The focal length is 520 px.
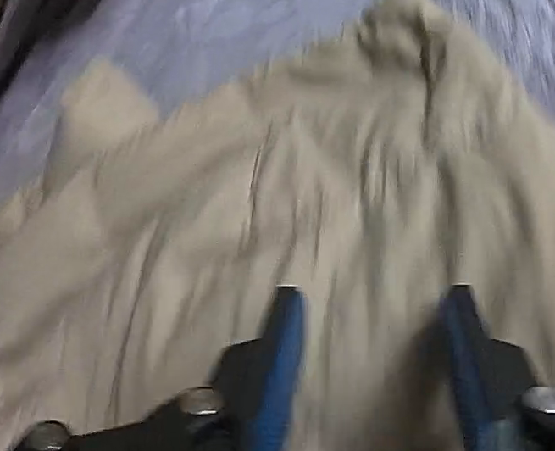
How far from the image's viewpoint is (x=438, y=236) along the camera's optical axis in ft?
0.462

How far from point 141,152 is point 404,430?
16.1 centimetres

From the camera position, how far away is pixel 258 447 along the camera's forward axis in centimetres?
8.0

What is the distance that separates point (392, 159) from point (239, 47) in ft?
0.512

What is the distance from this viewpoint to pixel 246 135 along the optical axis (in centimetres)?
20.4

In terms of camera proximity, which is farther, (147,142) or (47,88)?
(47,88)

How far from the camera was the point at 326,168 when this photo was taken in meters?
0.171

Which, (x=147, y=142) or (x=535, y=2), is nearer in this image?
(x=535, y=2)

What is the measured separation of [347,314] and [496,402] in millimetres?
68

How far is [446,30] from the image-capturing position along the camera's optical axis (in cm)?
16.6

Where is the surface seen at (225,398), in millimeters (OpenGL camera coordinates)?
(-10, -30, -90)

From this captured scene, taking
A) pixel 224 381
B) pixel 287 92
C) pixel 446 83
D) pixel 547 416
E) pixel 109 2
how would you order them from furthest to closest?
pixel 109 2, pixel 287 92, pixel 446 83, pixel 224 381, pixel 547 416

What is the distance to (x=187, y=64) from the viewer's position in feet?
1.021

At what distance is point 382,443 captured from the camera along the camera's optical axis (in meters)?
0.130

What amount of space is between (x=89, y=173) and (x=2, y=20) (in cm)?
35.4

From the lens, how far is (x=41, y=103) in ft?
1.542

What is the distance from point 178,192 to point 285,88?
0.195 ft

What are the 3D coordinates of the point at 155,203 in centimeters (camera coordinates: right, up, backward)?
(-5.1, 0.8, -21.4)

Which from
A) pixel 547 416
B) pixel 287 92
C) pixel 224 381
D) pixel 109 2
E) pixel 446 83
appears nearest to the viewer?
pixel 547 416

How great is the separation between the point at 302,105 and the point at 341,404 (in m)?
0.110

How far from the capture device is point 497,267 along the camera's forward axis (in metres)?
0.127

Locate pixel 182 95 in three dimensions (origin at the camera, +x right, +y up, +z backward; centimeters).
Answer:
(-5.8, 7.6, -30.4)
